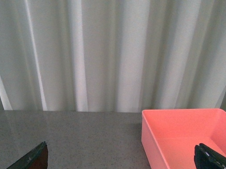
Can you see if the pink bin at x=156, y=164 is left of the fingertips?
nope
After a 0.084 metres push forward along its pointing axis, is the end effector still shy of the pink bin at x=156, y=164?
yep
